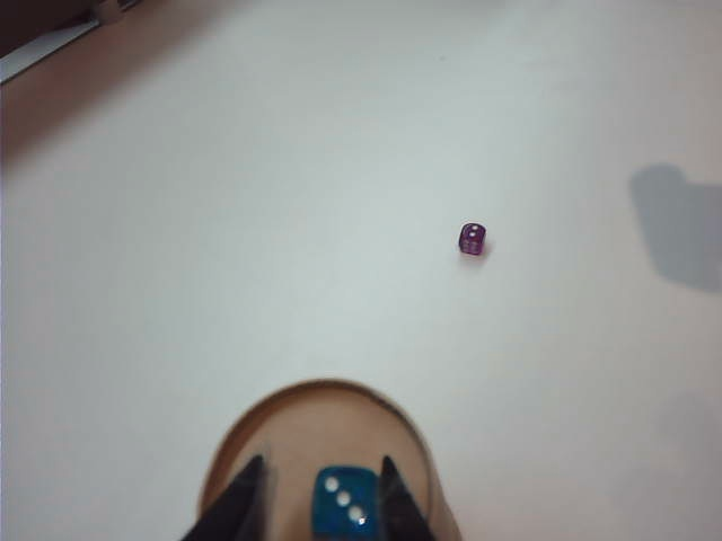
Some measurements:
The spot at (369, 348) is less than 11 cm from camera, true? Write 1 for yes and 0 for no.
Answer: 0
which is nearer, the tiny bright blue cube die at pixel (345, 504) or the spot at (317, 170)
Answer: the tiny bright blue cube die at pixel (345, 504)
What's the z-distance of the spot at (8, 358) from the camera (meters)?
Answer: 0.250 m
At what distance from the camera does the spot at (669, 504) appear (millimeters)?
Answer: 184 mm
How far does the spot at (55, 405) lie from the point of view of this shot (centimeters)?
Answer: 23.3 cm
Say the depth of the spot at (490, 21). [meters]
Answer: 0.410 m
